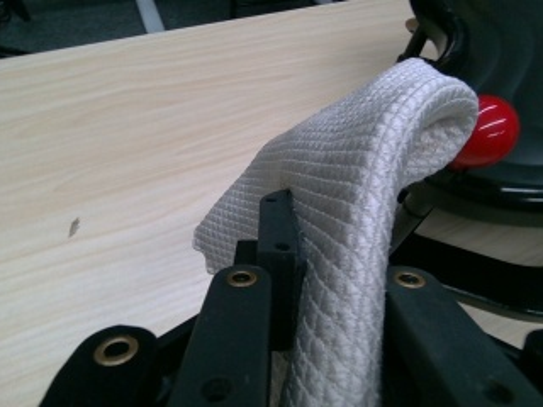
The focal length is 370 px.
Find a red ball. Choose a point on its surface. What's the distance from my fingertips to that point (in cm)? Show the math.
Where the fingertips would meet: pixel (302, 228), depth ≈ 11.4 cm
Red ball: pixel (487, 131), depth ≈ 15.6 cm
Forward = object depth − fingertip depth = 15.6 − 11.4 = 4.2 cm
Right of the fingertips ≈ 8.3 cm
Down from the fingertips ≈ -3.8 cm
Straight-line distance = √(forward² + right² + down²) = √(4.2² + 8.3² + (-3.8)²) = 10.0 cm
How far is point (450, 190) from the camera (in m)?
0.18
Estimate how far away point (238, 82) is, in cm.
37.6
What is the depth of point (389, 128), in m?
0.09
